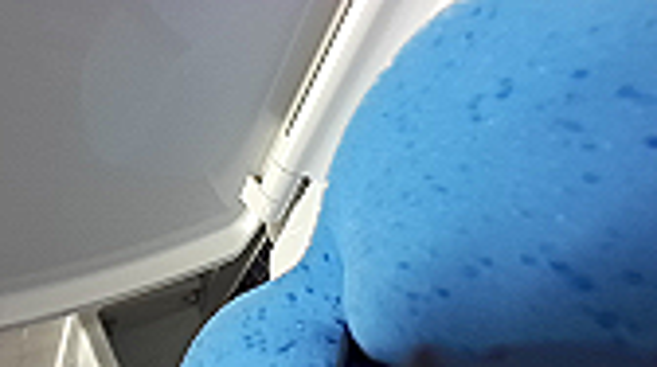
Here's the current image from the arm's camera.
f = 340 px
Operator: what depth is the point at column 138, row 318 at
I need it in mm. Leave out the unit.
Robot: 785
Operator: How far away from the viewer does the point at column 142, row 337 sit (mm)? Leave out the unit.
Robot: 791
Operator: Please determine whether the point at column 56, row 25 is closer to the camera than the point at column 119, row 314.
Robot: Yes
